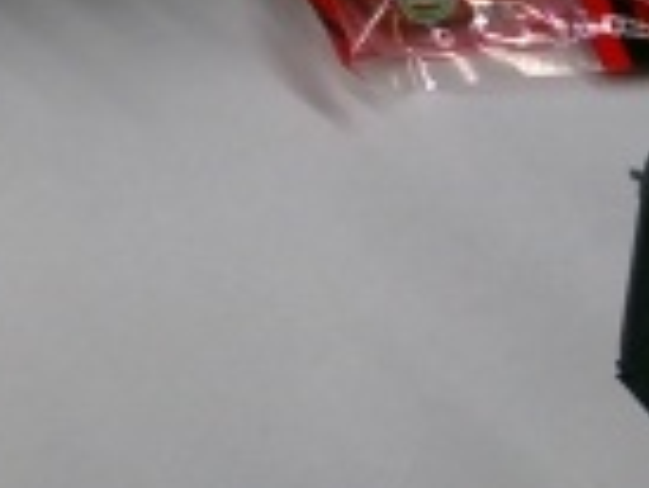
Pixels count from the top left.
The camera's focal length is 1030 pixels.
Input: I need to know which of pixel [139, 409] and pixel [471, 49] is farther from the camera.
Output: pixel [471, 49]
Input: Tell me the distance between the camera and pixel [405, 367].
Output: roughly 0.238 m
Input: Estimate depth: pixel [485, 135].
Output: roughly 0.295 m
Input: What's the camera's distance to pixel [87, 409]?
Output: roughly 0.222 m
Input: Distance, pixel [139, 409] to pixel [400, 191]?
Output: roughly 0.094 m
Input: Now find how far pixel [405, 367] is from pixel [471, 49].
Output: roughly 0.118 m
Input: the depth at pixel [400, 191]?
Output: roughly 0.278 m
Input: Pixel [135, 130] — depth?
Output: roughly 0.287 m
